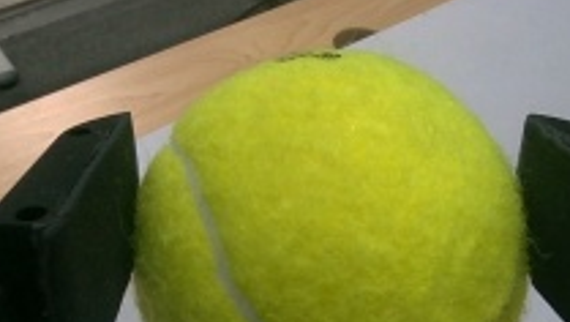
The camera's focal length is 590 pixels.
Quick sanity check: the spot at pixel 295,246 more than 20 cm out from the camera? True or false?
False
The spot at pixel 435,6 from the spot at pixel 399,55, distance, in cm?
~13 cm
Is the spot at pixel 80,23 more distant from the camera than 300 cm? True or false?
False
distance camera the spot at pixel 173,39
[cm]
Looks like 167 cm.
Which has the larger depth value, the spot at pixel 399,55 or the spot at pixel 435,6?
The spot at pixel 435,6 is further.
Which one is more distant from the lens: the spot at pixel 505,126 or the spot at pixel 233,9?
The spot at pixel 233,9.
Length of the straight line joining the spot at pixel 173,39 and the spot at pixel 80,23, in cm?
About 27 cm, straight-line.
